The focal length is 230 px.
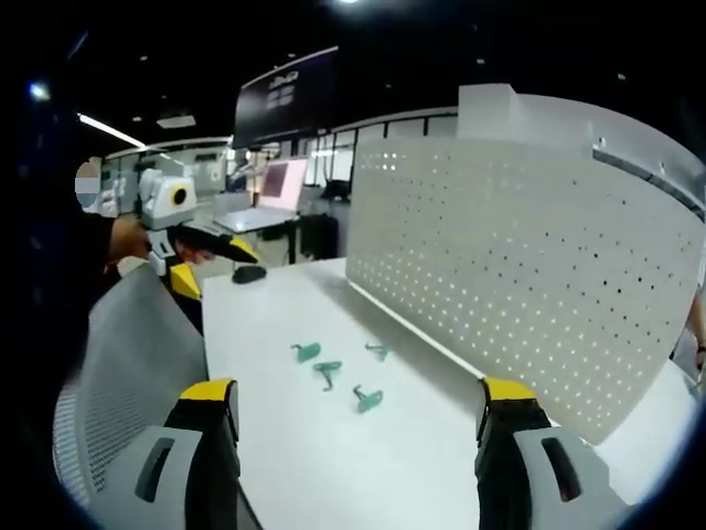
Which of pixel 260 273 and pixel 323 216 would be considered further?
pixel 323 216

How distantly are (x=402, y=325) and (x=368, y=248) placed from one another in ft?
0.618

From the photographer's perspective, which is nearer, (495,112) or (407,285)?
(407,285)

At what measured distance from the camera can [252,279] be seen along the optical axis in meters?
0.577

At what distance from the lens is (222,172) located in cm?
458.1

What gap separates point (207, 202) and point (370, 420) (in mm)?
5699

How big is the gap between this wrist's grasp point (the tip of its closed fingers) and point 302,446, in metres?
0.186

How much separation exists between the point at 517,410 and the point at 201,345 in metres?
0.447

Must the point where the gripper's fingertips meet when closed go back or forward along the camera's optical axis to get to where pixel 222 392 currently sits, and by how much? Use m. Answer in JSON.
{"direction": "back", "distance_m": 0.046}

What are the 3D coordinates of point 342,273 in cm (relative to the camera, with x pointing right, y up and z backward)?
(-4.3, 0.0, -69.9)

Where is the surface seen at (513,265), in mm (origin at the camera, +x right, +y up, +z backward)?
(219, 11, -274)

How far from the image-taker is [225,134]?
4.381 metres

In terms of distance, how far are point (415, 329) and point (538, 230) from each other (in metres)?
0.302

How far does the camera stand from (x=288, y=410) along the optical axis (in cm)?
26.0

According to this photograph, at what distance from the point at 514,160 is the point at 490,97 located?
2.829m

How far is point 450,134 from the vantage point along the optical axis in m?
2.992

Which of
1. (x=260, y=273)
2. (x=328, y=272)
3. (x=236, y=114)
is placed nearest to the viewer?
(x=260, y=273)

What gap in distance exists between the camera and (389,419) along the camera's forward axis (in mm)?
264

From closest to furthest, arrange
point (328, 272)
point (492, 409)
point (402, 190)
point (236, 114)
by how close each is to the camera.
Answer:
1. point (492, 409)
2. point (402, 190)
3. point (328, 272)
4. point (236, 114)

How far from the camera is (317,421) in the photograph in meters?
0.251

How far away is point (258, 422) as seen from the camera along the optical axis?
0.233 meters

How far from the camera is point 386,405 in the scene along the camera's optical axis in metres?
0.286

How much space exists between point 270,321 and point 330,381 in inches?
7.45

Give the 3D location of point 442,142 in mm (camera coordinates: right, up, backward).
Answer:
(144, 218, -328)

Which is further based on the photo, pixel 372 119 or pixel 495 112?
pixel 372 119

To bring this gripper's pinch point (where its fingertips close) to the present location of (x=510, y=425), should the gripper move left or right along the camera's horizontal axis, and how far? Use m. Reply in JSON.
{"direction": "right", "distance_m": 0.046}

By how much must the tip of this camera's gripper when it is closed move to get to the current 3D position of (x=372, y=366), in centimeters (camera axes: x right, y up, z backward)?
(1.4, -9.5, -23.2)
